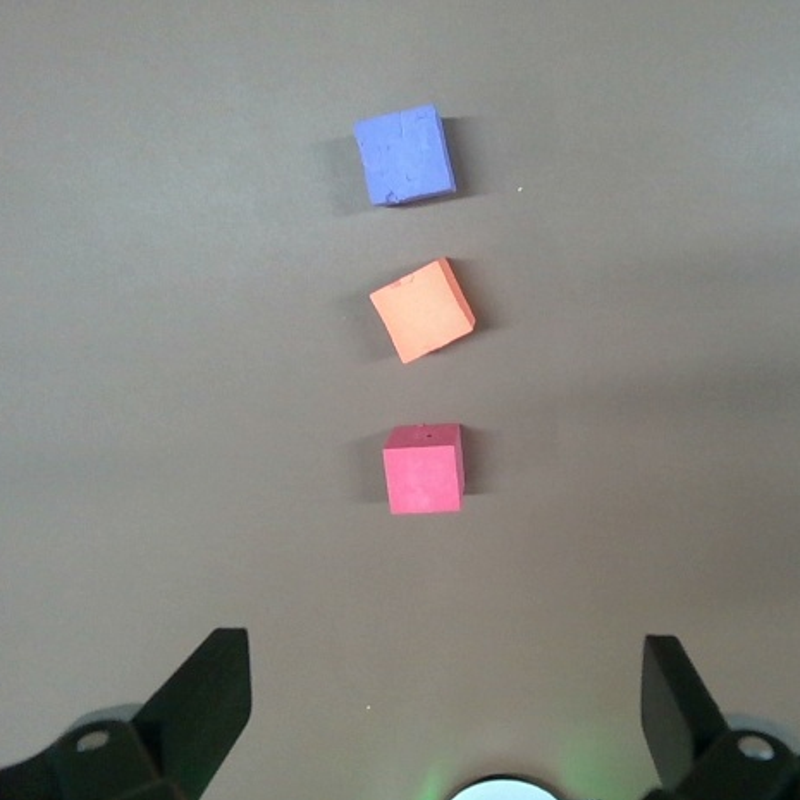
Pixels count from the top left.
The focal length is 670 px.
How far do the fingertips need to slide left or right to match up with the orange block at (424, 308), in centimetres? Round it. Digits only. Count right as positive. -4
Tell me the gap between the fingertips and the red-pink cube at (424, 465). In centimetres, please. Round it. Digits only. 39
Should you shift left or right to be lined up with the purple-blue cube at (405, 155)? left
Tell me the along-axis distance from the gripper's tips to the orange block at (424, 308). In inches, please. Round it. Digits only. 15
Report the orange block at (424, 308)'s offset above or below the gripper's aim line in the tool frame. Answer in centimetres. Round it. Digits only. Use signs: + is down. -12
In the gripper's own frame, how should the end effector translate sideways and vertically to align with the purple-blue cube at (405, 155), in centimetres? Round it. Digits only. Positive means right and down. [-5, -23]
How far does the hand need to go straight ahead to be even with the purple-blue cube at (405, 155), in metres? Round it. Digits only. 0.34
